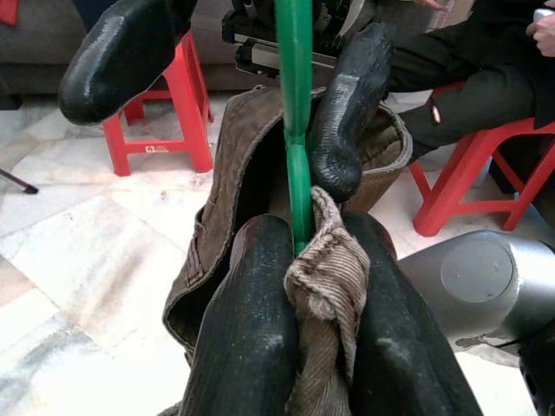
The spot at (163, 192) has a depth from the camera of 1.169 meters.
The estimated distance from the spot at (145, 143) to the spot at (70, 103) is 1.131 meters.
In camera coordinates, the spot at (345, 368) has a depth of 0.057 meters.
The spot at (242, 48) has a depth from the camera of 0.156 meters.
From the lens, the spot at (145, 143) is about 1.144 meters away.
Looking at the spot at (336, 211) and the spot at (70, 103), the one further back is the spot at (70, 103).
The spot at (357, 333) lies at roughly 0.057 meters from the camera.
